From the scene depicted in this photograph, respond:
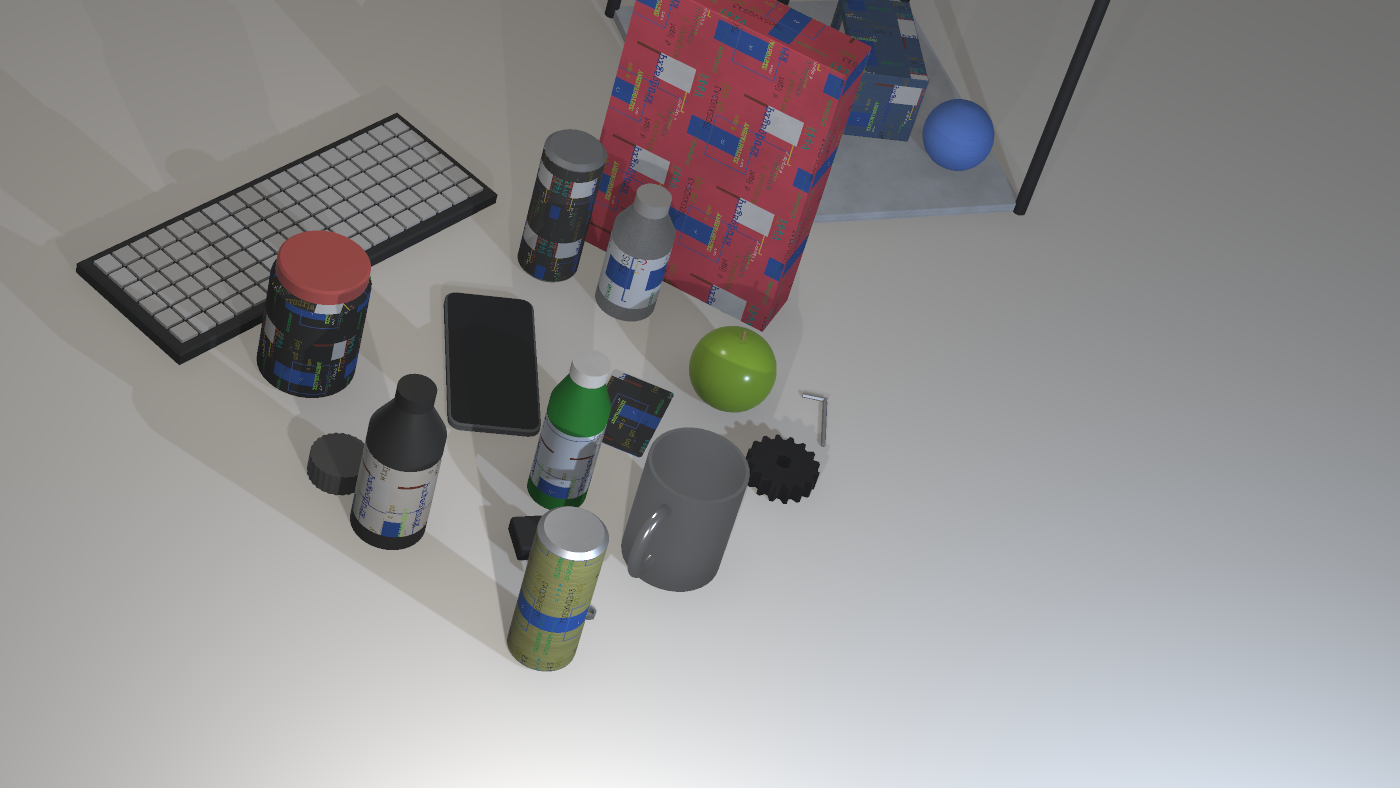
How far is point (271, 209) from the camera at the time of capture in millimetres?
2449

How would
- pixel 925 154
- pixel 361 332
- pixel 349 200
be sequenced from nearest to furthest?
pixel 361 332, pixel 349 200, pixel 925 154

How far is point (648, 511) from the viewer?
2.225 metres

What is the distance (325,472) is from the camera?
2.244 m

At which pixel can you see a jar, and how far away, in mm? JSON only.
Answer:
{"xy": [314, 314], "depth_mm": 2253}

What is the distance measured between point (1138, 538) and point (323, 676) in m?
0.714

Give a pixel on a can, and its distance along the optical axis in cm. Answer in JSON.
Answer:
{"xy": [557, 588], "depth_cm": 210.8}

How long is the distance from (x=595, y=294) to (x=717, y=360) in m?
0.161

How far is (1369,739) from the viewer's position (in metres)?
2.320

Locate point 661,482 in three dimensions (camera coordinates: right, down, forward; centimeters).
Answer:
(-2.9, 6.7, 220.1)

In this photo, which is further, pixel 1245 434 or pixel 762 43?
pixel 1245 434

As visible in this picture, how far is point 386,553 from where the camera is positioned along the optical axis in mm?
2226

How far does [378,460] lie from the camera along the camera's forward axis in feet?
7.119

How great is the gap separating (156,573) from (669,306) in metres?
0.550

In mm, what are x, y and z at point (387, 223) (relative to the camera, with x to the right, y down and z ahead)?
(-266, -145, 2469)

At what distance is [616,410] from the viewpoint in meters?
2.393

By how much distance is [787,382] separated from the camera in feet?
8.087

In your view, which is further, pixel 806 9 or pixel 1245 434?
pixel 806 9

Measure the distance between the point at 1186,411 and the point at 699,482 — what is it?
50.8 cm
